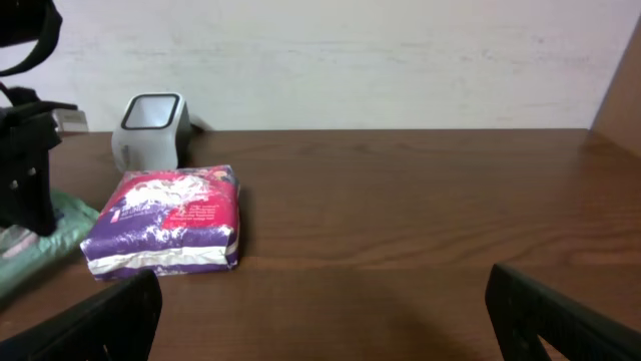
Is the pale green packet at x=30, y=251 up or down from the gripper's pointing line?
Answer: down
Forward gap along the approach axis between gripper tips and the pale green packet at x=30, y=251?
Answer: 173 millimeters
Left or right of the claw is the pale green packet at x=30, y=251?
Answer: left
